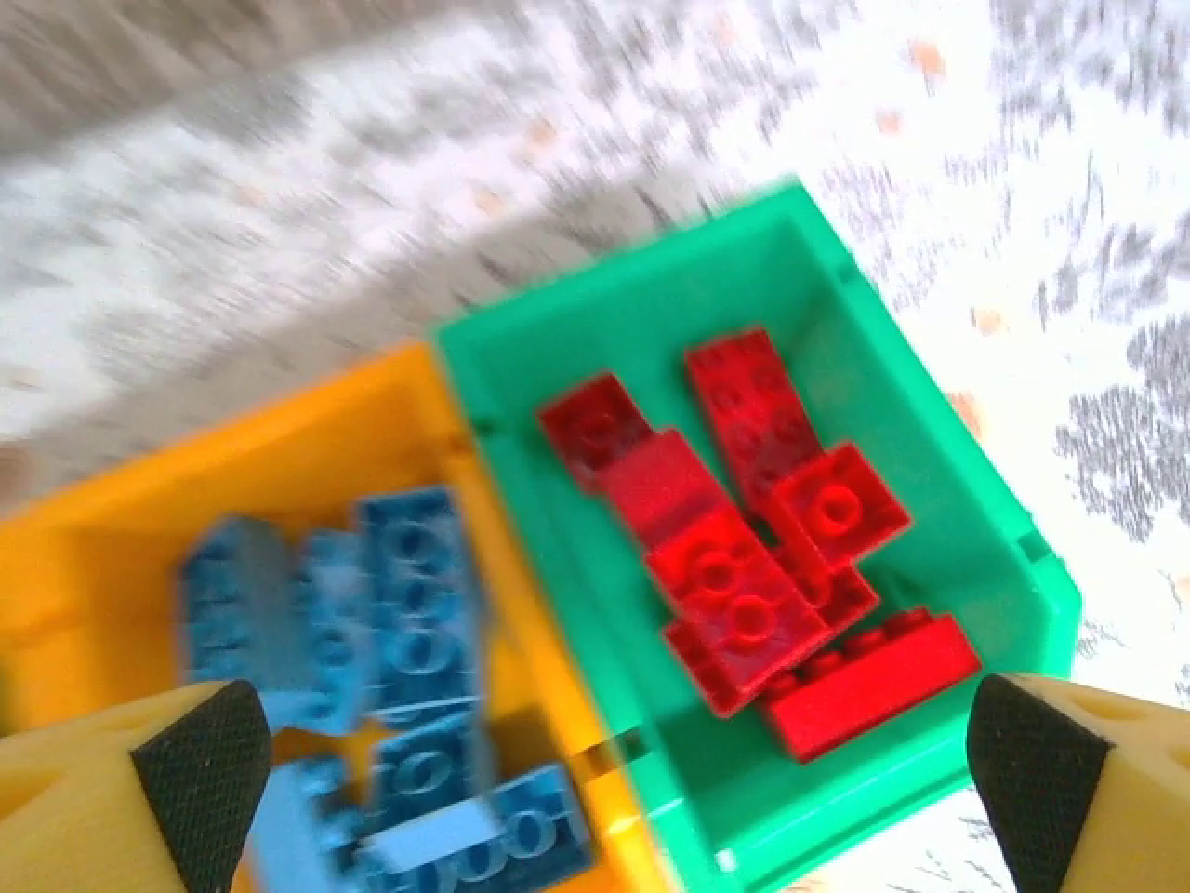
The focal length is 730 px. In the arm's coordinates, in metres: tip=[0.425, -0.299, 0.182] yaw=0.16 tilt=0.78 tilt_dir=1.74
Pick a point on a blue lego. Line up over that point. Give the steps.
Blue lego: pixel (428, 609)
Going straight down, the gripper lands at: (617, 705)
Error right in the picture: about -0.054 m
Error up in the picture: about 0.027 m
Picture right, in the arm's axes = (cos(yaw), sin(yaw)) = (cos(0.16), sin(0.16)) = (0.987, 0.159)
Picture up, in the arm's axes = (-sin(yaw), cos(yaw)) = (-0.159, 0.987)
Move = error right * picture right + error up * picture up = -0.054 * (0.987, 0.159) + 0.027 * (-0.159, 0.987) = (-0.058, 0.018) m
Goal = tip + move = (0.425, -0.299) + (-0.058, 0.018) = (0.367, -0.281) m
Distance to move = sqrt((-0.058)^2 + 0.018^2) = 0.061 m
Lined up already (within 0.02 m)? 0.061 >= 0.02, so no
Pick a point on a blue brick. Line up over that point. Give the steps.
Blue brick: pixel (246, 631)
Going straight down, the gripper lands at: (617, 705)
Error right in the picture: about -0.108 m
Error up in the picture: about 0.021 m
Picture right, in the arm's axes = (cos(yaw), sin(yaw)) = (cos(0.16), sin(0.16)) = (0.987, 0.159)
Picture up, in the arm's axes = (-sin(yaw), cos(yaw)) = (-0.159, 0.987)
Move = error right * picture right + error up * picture up = -0.108 * (0.987, 0.159) + 0.021 * (-0.159, 0.987) = (-0.110, 0.004) m
Goal = tip + move = (0.425, -0.299) + (-0.110, 0.004) = (0.315, -0.295) m
Distance to move = sqrt((-0.110)^2 + 0.004^2) = 0.110 m
Lined up already (within 0.02 m)? 0.110 >= 0.02, so no
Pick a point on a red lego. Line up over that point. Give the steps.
Red lego: pixel (895, 665)
Going straight down, the gripper lands at: (617, 705)
Error right in the picture: about 0.084 m
Error up in the picture: about 0.010 m
Picture right, in the arm's axes = (cos(yaw), sin(yaw)) = (cos(0.16), sin(0.16)) = (0.987, 0.159)
Picture up, in the arm's axes = (-sin(yaw), cos(yaw)) = (-0.159, 0.987)
Move = error right * picture right + error up * picture up = 0.084 * (0.987, 0.159) + 0.010 * (-0.159, 0.987) = (0.081, 0.023) m
Goal = tip + move = (0.425, -0.299) + (0.081, 0.023) = (0.506, -0.276) m
Distance to move = sqrt(0.081^2 + 0.023^2) = 0.084 m
Lined up already (within 0.02 m)? 0.084 >= 0.02, so no
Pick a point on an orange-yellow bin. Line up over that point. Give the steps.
Orange-yellow bin: pixel (88, 559)
Going straight down, the gripper lands at: (617, 705)
Error right in the picture: about -0.144 m
Error up in the picture: about 0.039 m
Picture right, in the arm's axes = (cos(yaw), sin(yaw)) = (cos(0.16), sin(0.16)) = (0.987, 0.159)
Picture up, in the arm's axes = (-sin(yaw), cos(yaw)) = (-0.159, 0.987)
Move = error right * picture right + error up * picture up = -0.144 * (0.987, 0.159) + 0.039 * (-0.159, 0.987) = (-0.148, 0.016) m
Goal = tip + move = (0.425, -0.299) + (-0.148, 0.016) = (0.277, -0.283) m
Distance to move = sqrt((-0.148)^2 + 0.016^2) = 0.149 m
Lined up already (within 0.02 m)? 0.149 >= 0.02, so no
